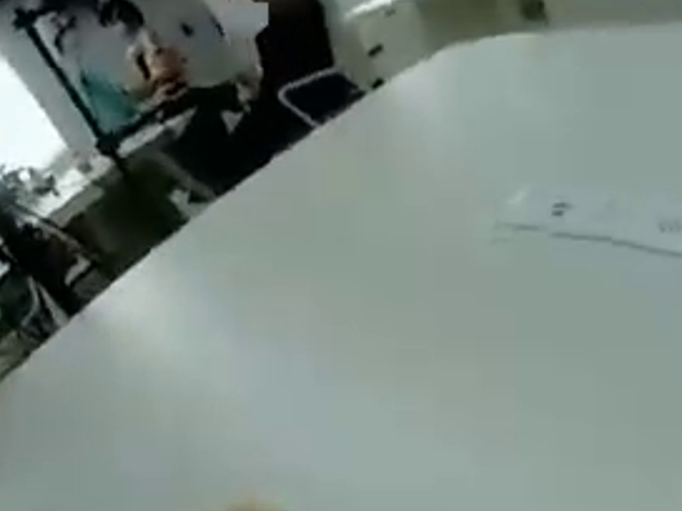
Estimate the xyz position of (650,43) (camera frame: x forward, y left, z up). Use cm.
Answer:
(59.1, -42.3, 31.0)

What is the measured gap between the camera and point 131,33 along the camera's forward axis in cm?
243.9

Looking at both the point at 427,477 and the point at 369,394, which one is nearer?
the point at 427,477

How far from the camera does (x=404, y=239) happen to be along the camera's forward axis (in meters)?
0.406

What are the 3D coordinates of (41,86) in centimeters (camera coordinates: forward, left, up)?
(384.7, 246.3, 158.7)

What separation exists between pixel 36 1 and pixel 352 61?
2.592 metres

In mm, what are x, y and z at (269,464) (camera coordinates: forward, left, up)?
(259, 37, -110)

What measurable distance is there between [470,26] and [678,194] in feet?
9.880

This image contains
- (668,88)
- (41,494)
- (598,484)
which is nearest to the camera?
(598,484)

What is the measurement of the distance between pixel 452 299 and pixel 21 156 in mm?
4479

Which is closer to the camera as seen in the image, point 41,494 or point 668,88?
point 41,494

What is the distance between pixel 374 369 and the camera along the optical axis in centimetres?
29.3

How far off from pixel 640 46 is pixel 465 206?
1.461 ft

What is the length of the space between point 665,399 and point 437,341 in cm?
13.2

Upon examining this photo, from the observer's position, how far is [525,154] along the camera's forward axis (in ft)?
1.473

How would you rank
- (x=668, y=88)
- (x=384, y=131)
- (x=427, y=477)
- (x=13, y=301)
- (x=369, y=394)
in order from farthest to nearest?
(x=13, y=301) → (x=384, y=131) → (x=668, y=88) → (x=369, y=394) → (x=427, y=477)

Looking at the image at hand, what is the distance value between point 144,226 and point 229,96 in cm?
84.5

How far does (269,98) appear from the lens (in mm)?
2094

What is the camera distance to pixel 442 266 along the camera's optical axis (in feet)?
1.160

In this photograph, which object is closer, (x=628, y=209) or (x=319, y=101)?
(x=628, y=209)

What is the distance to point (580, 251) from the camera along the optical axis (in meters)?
0.305

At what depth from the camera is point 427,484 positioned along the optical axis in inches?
8.35

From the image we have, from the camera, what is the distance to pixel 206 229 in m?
0.638
